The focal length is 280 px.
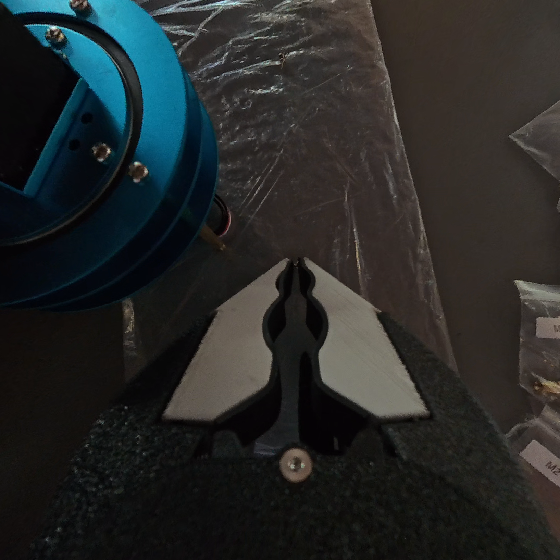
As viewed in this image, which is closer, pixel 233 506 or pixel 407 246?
pixel 233 506

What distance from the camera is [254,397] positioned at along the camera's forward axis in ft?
0.221

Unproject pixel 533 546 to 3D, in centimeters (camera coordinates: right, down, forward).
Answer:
(4.1, 4.3, 4.0)

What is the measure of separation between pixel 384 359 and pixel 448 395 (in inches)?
0.68

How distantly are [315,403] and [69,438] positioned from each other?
0.157 meters

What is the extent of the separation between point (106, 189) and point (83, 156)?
14mm

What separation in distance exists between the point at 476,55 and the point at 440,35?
2.5 centimetres

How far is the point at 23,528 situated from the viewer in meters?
0.149

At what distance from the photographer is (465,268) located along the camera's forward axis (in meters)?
0.143

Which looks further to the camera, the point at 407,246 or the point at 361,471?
the point at 407,246

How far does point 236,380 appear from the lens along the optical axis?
72mm

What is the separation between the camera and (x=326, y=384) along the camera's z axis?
69 mm

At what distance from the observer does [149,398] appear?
6.9 cm

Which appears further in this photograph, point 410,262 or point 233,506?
point 410,262

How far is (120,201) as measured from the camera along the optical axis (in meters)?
0.091

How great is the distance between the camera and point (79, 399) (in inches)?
6.23

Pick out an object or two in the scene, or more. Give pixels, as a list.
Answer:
- clear plastic sheet (308, 120)

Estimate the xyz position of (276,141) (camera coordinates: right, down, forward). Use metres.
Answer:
(-0.001, -0.084, 0.172)
